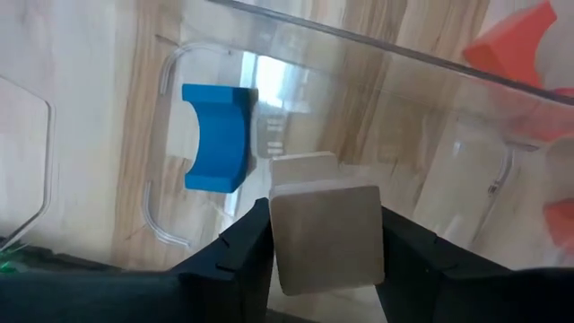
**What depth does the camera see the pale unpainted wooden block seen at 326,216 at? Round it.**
Roughly 3 in.

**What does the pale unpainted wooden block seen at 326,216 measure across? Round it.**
1 in, roughly.

